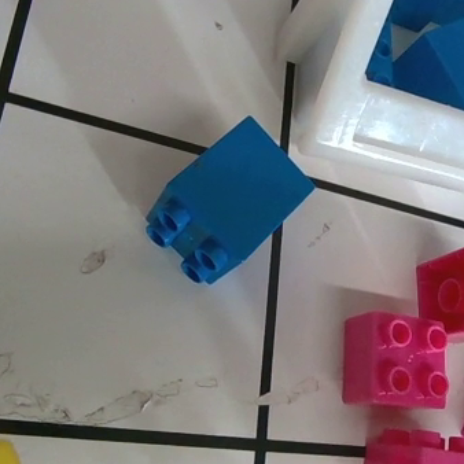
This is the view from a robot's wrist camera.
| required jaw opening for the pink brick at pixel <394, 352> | 3.6 centimetres |
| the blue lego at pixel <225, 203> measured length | 4.7 centimetres |
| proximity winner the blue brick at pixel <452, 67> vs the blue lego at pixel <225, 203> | the blue lego |
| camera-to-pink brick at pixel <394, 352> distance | 18.8 centimetres |
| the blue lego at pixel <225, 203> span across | 3.1 centimetres |
